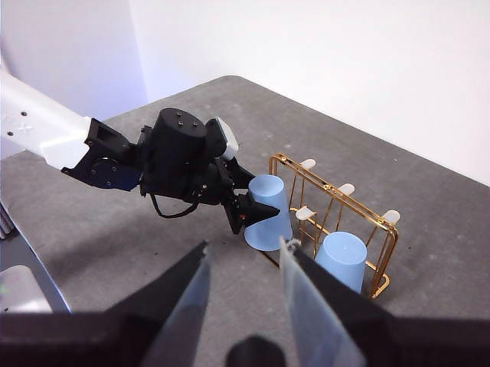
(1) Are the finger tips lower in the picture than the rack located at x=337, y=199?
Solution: yes
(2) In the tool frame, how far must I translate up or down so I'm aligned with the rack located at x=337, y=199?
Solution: 12.3 cm down
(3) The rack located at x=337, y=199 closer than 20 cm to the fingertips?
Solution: no
